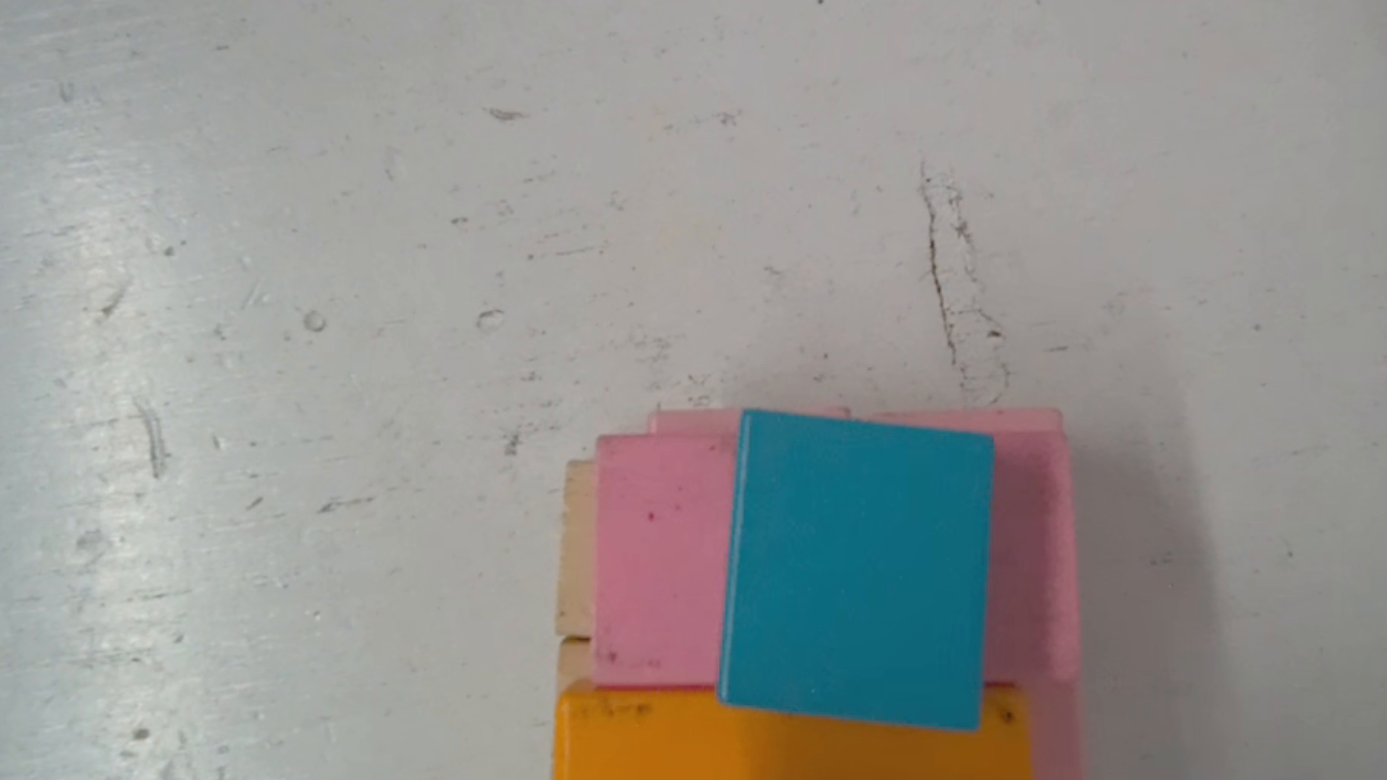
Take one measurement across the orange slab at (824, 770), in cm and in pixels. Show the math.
True span ≈ 5.9 cm
Edges: (554, 765), (1033, 774)
Span in the image = sqrt((1033 - 554)^2 + (774 - 765)^2) = 479 px
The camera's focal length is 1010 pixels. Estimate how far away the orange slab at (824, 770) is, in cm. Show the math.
Distance from the camera = focal length * true span / span in the image = 1010 * 5.9 / 479 = 12.4 cm
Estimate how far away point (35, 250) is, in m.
0.18
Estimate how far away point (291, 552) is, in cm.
16.7
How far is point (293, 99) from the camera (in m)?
0.18
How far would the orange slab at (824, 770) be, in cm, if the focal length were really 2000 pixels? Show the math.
Distance from the camera = focal length * true span / span in the image = 2000 * 5.9 / 479 = 24.6 cm
